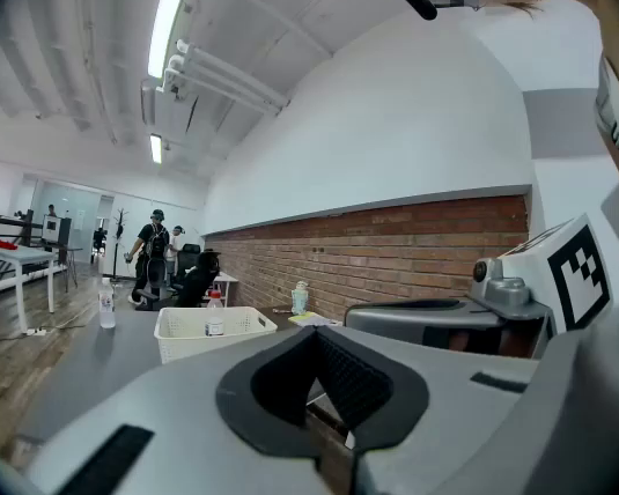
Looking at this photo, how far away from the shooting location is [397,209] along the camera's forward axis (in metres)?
0.828

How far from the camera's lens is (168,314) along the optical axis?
52.3 centimetres

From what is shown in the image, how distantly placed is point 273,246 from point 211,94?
251.4 cm

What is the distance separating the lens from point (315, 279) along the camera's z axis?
1.199m

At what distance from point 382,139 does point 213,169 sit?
4620 millimetres

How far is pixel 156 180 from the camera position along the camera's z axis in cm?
365.0

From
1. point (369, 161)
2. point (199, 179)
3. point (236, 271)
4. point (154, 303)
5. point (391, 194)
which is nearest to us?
point (391, 194)

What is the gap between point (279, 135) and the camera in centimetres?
166.2

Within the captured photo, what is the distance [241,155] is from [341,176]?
237.6cm

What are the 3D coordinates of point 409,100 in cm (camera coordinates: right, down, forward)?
(52.2, -77.2, 67.0)

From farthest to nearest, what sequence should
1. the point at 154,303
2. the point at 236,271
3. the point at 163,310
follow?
the point at 236,271 > the point at 154,303 > the point at 163,310

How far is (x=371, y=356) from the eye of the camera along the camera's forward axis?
0.068 meters

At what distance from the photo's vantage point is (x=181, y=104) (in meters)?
1.510

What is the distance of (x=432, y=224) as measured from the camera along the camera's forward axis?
695mm

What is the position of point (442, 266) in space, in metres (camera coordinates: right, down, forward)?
(0.572, 0.087, 0.647)

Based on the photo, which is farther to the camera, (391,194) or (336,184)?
(336,184)

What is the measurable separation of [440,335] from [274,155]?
1.910m

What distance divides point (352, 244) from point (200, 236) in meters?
4.713

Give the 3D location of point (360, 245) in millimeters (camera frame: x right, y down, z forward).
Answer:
(289, -9, 970)

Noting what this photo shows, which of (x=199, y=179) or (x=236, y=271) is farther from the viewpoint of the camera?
(x=199, y=179)

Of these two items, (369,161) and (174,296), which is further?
(174,296)

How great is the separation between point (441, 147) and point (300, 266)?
113.7cm

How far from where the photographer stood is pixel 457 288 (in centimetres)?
58.9
